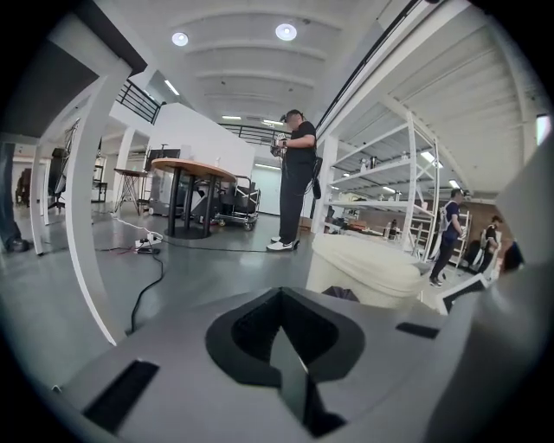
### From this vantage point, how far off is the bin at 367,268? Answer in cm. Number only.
18.9

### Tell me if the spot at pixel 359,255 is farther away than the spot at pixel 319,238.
no

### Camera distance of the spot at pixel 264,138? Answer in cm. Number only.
495.9

